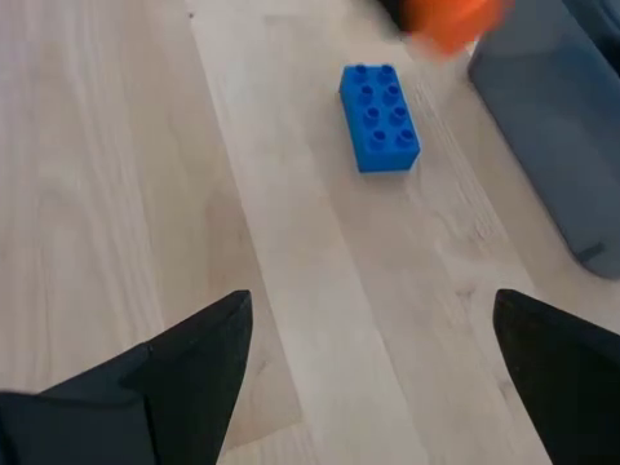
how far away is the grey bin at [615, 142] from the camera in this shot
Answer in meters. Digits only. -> 0.195
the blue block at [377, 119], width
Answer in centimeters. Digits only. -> 3.5
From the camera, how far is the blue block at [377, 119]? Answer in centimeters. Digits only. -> 23.0
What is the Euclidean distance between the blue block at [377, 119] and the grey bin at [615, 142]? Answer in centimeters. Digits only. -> 11.5
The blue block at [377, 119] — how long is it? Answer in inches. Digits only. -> 2.6
